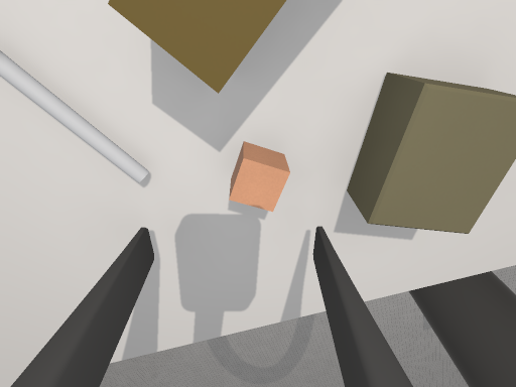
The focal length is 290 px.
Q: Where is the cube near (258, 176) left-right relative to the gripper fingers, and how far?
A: 1.1 cm right, approximately.
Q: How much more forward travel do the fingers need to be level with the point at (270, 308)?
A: 1.0 cm forward.
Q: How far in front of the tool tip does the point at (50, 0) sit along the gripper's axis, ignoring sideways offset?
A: Looks like 0.8 cm.
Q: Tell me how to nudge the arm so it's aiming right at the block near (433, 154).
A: Roughly 6.3 cm right and 4.4 cm up.
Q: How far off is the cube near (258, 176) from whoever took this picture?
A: I'd estimate 9.7 cm.
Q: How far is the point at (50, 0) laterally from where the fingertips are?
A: About 5.1 cm left, I think.
